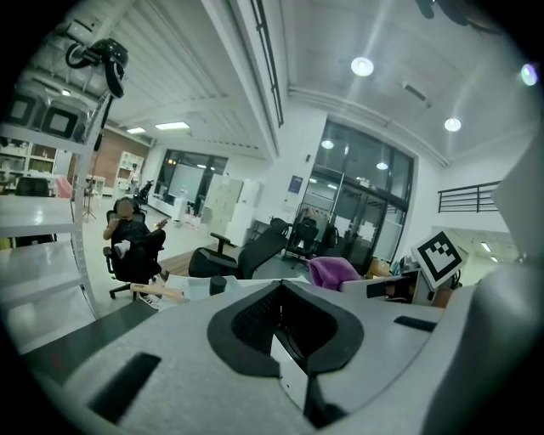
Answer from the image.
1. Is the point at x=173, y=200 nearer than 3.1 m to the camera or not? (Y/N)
N
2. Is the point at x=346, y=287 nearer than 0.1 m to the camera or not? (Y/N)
N
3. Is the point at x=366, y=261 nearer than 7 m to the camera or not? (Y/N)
Y
